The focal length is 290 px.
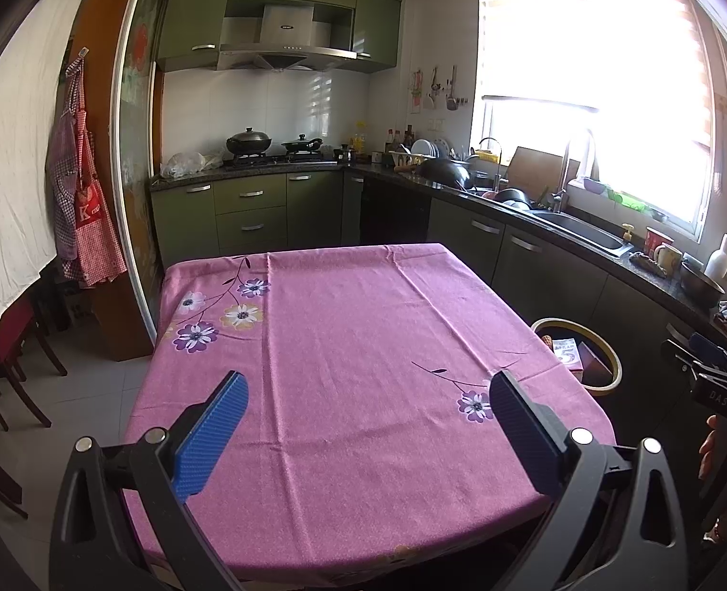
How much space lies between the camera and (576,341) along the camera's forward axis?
538 millimetres

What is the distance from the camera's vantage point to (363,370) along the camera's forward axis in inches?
13.90

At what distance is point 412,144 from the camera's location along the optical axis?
6.058 ft

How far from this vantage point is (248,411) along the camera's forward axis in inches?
11.10

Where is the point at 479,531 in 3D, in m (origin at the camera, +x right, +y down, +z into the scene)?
(0.099, 0.206, 0.180)

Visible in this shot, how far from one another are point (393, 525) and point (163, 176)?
6.723ft

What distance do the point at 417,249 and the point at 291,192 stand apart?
1357mm

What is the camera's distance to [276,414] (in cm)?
28.4

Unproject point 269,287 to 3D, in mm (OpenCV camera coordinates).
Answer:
(-169, -14, 512)

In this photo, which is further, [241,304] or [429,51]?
[429,51]

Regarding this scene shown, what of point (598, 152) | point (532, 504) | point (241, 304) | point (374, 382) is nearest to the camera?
point (532, 504)

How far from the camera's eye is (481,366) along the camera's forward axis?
365 millimetres

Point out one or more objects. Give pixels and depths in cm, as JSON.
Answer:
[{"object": "table", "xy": [351, 362], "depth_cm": 36.5}]

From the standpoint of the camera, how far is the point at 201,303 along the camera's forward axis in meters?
0.452

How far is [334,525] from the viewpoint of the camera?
0.186m

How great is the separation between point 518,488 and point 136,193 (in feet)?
5.654

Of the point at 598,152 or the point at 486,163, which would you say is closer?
the point at 598,152

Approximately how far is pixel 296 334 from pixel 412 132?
76.75 inches
